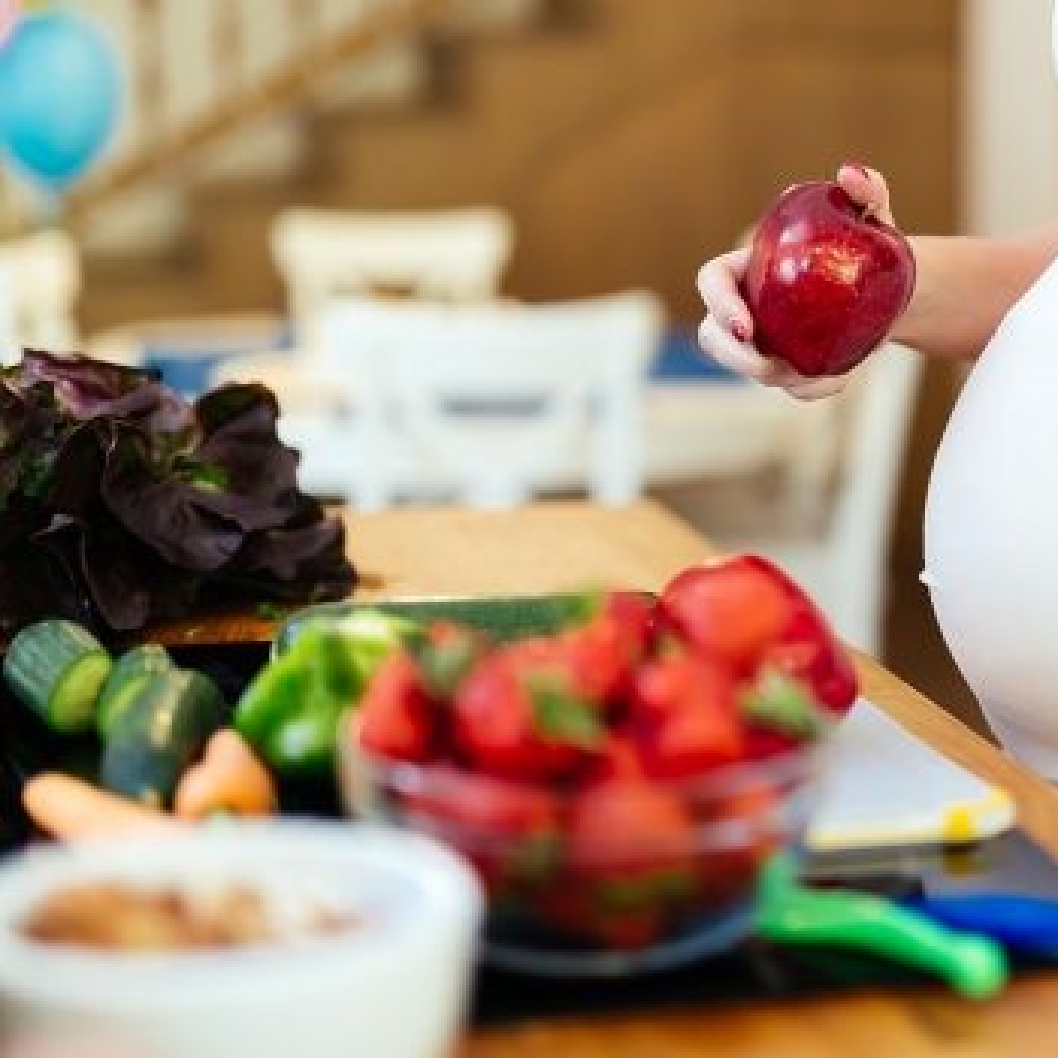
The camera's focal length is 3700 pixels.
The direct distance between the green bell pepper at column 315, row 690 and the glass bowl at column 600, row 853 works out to 0.3 meters.
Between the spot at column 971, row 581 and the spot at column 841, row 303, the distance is 0.2 meters.
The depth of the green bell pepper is 1.8 meters.
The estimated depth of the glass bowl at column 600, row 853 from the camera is 1.5 meters.
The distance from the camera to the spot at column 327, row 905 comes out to 1.5 meters.
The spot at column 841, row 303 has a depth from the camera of 2.2 meters.
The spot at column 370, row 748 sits 1.6 meters from the camera.
